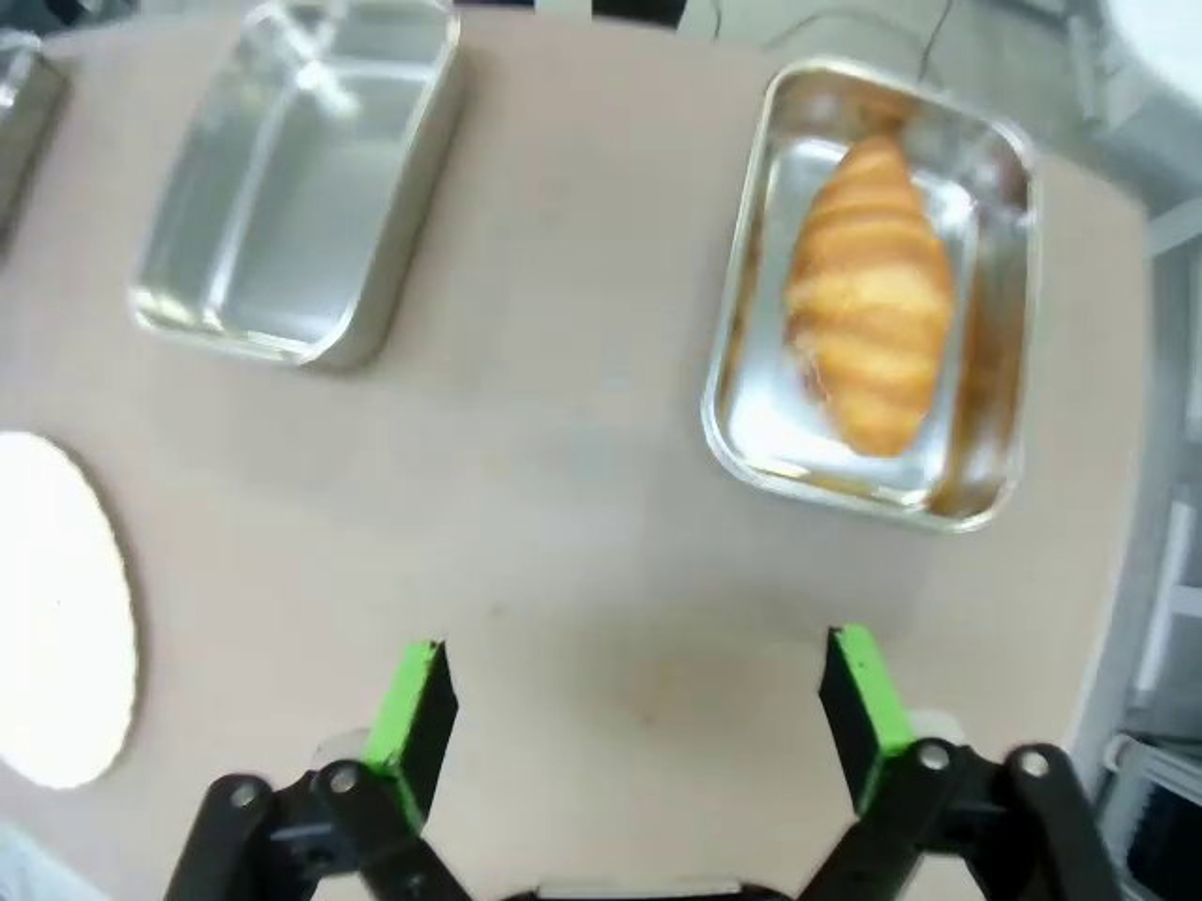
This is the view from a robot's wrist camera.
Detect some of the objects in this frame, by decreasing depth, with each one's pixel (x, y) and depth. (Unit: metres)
1. silver metal tray: [293, 203]; 0.310 m
2. white round plate: [68, 659]; 0.301 m
3. silver metal tray: [973, 173]; 0.270 m
4. croissant: [870, 288]; 0.243 m

